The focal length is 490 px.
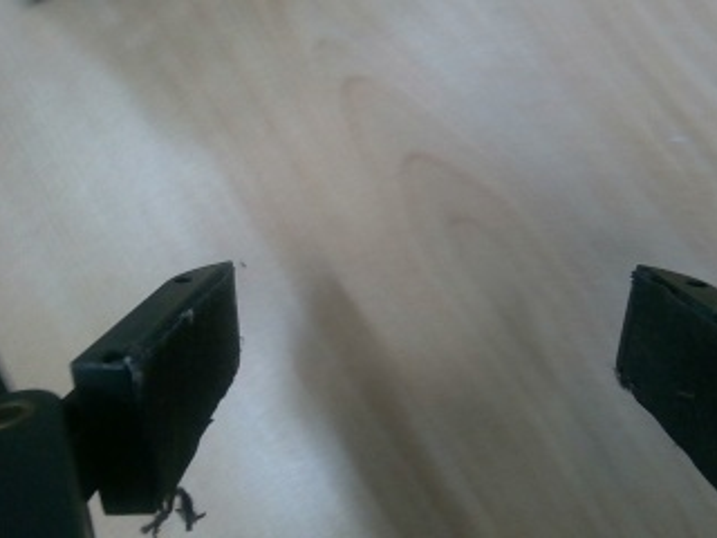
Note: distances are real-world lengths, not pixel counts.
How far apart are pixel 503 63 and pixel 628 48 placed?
3.5cm

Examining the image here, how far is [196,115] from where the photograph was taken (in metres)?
0.144

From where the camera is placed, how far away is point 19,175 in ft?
0.484

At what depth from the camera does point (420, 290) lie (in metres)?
0.129

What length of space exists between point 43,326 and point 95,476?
90mm

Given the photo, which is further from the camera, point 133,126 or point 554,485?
point 133,126

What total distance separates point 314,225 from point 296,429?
0.054 metres

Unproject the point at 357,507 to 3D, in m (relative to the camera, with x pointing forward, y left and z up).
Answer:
(0.122, 0.000, -0.060)

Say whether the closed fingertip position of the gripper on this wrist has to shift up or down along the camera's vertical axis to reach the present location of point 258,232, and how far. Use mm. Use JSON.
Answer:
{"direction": "up", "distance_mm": 19}

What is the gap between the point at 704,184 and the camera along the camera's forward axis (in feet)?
0.408

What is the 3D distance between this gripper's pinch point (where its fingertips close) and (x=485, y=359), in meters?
0.027

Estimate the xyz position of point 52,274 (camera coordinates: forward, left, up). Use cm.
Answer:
(14.1, 8.7, -0.2)

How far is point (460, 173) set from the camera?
0.132 meters

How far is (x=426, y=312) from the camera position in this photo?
0.128 metres

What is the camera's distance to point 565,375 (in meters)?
0.121

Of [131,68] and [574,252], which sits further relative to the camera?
[131,68]

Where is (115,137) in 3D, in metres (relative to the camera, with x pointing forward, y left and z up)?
(0.146, 0.071, 0.039)

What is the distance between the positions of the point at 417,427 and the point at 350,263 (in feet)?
0.151

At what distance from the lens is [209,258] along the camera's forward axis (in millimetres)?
137

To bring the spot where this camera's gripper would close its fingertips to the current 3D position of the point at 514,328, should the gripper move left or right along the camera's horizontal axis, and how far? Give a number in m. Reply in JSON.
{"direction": "right", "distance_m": 0.027}

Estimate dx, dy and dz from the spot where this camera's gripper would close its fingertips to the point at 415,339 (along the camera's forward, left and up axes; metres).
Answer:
(0.015, -0.001, -0.010)

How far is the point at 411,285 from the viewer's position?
0.129 meters

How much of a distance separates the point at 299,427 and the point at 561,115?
0.110 meters

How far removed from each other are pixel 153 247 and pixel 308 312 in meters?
0.048
